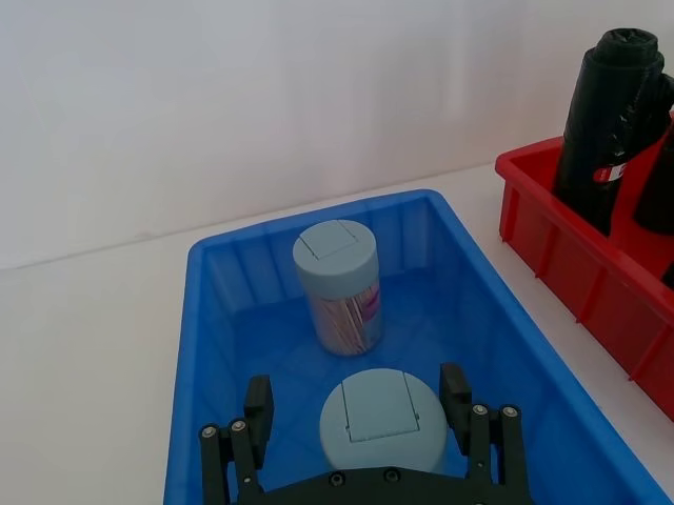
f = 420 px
Tell me which of the blue box at (x=442, y=316) and the spot at pixel (x=434, y=101) sits nearer to the lens.
Answer:
The blue box at (x=442, y=316)
Camera-to-spot at pixel (x=84, y=281) range?
Answer:
36.9 centimeters
Give the depth of the spot at pixel (x=321, y=240) relative to the camera.
Answer:
24.2 centimeters
Camera distance of the spot at pixel (x=445, y=195)?
Answer:
41.3 centimeters
How far from the camera would you say the spot at pixel (x=23, y=335) is?
Answer:
32.8 centimeters
Farther one, the spot at pixel (x=240, y=17) or the spot at pixel (x=275, y=193)?
Answer:
The spot at pixel (x=275, y=193)
